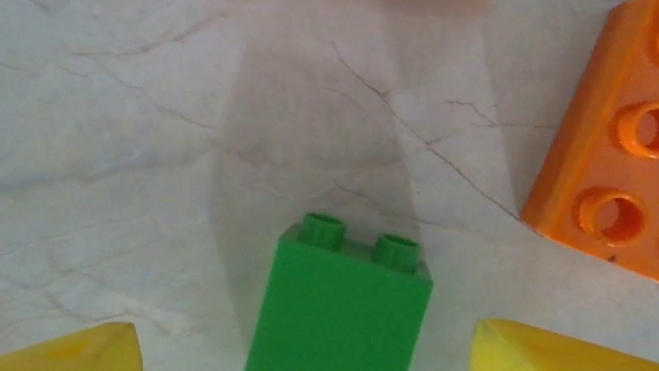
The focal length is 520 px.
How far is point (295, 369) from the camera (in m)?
0.104
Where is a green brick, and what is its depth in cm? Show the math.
Location: (344, 308)
Edges: (261, 310), (411, 354)
Apparent span = √((411 − 261)² + (354 − 310)²) = 156 px
Actual span ≈ 3.0 cm
Depth = focal length × actual span ÷ apparent span = 520 × 3.0 ÷ 156 = 10.0 cm
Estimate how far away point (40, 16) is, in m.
0.126
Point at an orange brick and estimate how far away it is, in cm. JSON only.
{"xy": [627, 190], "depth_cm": 8.8}
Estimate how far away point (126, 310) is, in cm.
12.6
